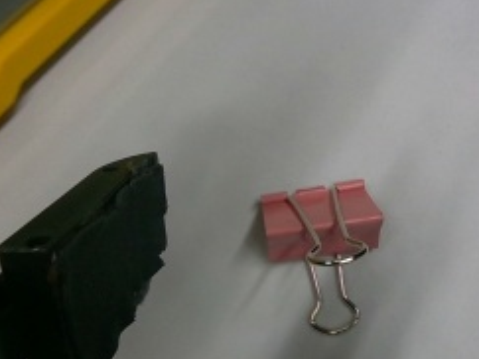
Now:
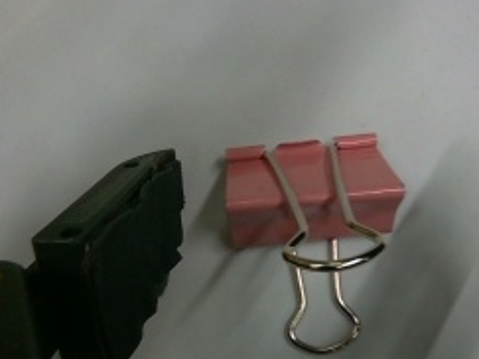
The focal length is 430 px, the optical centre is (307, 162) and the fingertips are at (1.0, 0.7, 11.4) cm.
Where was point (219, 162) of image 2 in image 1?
[256, 204]
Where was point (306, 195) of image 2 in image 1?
[318, 224]
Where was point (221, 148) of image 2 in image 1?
[257, 195]
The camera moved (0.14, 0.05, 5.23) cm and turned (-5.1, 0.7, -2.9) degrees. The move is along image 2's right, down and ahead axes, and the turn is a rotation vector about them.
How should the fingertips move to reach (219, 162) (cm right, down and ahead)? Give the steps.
Match in image 1: (256, 204)
Lens distortion: small
With the camera's turn undone = (256, 204) rotated by (5.1, -0.7, 2.9) degrees = (250, 163)
Parallax in x = 250 − 219 = 31 px
Pixels from centre = 250 − 307 = -57 px
Depth = (focal length × move right − pixels from centre × move ahead) / parallax = (430 × 0.14 − (-57) × 5.23) / 31 = (60.2 − (-298.11)) / 31 = 358.31 / 31 = 11.6 cm
Right of the camera = (x − centre x) × depth / focal length = (219 − 307) × 11.6 / 430 = -2.4 cm
Down from the camera = (y − centre y) × depth / focal length = (162 − 162) × 11.6 / 430 = 0.0 cm
Offset = (right, down, depth) − fingertips = (-2.4, 0.0, 11.6) − (1.0, 0.7, 11.4) = (-3.4, -0.7, 0.2) cm
Would the fingertips close on that exact spot? maybe
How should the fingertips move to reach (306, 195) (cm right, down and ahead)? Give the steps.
Match in image 1: (318, 224)
Lens distortion: small
With the camera's turn undone = (318, 224) rotated by (5.1, -0.7, 2.9) degrees = (311, 186)
Parallax in y = 186 − 195 = -9 px, too small to triangulate
Depth by eye ≈ 9.7 cm
Right of the camera = (x − centre x) × depth / focal length = (306 − 307) × 9.7 / 430 = 0.0 cm
Down from the camera = (y − centre y) × depth / focal length = (195 − 162) × 9.7 / 430 = 0.7 cm
Offset = (right, down, depth) − fingertips = (0.0, 0.7, 9.7) − (1.0, 0.7, 11.4) = (-1.0, 0.0, -1.7) cm
Would the fingertips close on that exact spot? yes
